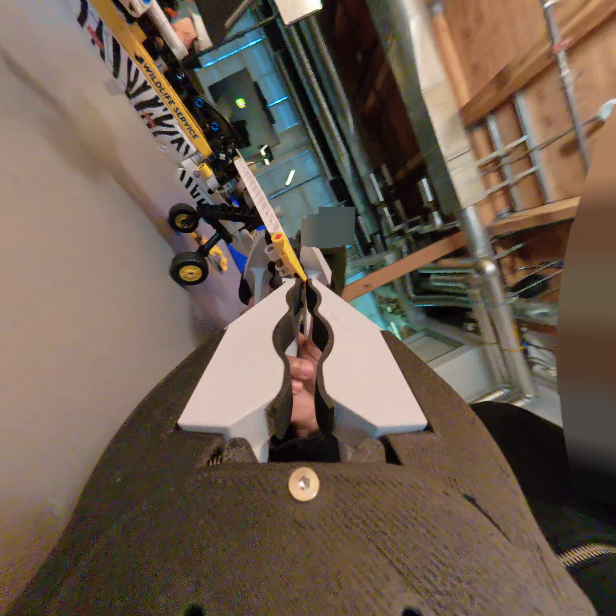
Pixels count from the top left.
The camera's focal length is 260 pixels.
(1) what depth is the pale bench at (66, 233) at
In centimetres, please. Format: JSON
Solution: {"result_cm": 13.3}
(2) Which is the closer of the two, the spot at (457, 204) or the brick-built model vehicle at (200, 186)? Format: JSON
Solution: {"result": "brick-built model vehicle at (200, 186)"}
(3) How do the spot at (345, 94) and the yellow beam at (287, 255) compare, which is closer to the camera? Format: JSON
Solution: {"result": "yellow beam at (287, 255)"}
(4) From where the camera sits, does the spot at (568, 50) lie nearer than the spot at (157, 114)? Format: JSON
Solution: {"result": false}
(5) Depth to the spot at (567, 555), please. In centimetres, please. Format: JSON
Solution: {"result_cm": 17.8}
